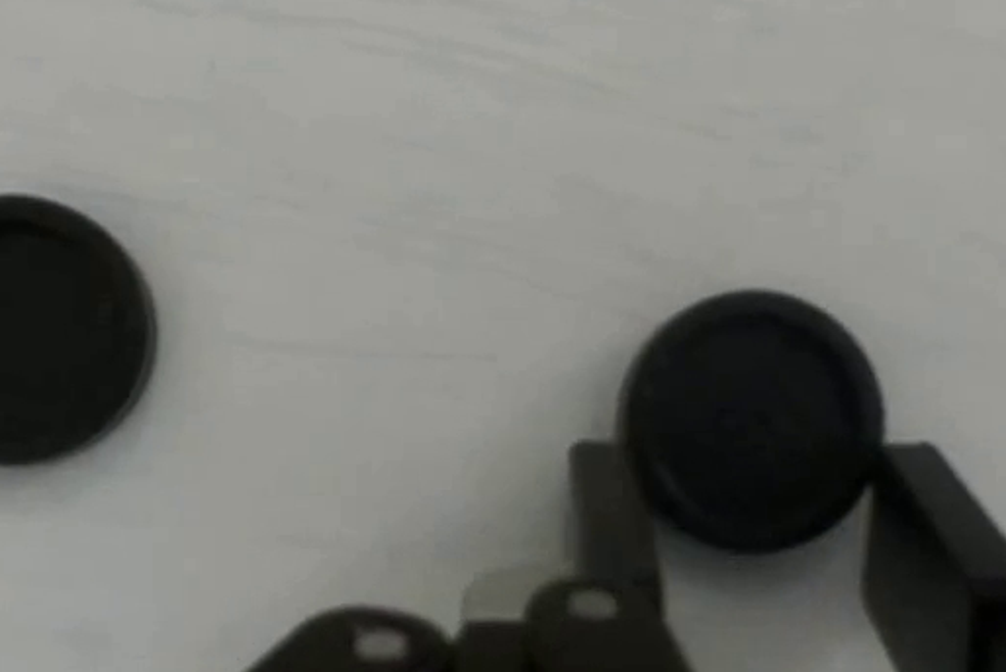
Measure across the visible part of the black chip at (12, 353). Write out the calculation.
True size: about 3.0 cm
Edge pixels: (12, 196), (12, 463)
Size in the image = 463 - 196 = 267 px
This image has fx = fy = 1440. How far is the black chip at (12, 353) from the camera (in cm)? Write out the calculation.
Depth = focal length * true size / size in the image = 1440 * 3.0 / 267 = 16.2 cm
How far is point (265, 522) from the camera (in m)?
0.169
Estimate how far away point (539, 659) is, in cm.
12.1
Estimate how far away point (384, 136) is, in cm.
17.3
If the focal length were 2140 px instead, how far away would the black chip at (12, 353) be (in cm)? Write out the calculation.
Depth = focal length * true size / size in the image = 2140 * 3.0 / 267 = 24.0 cm
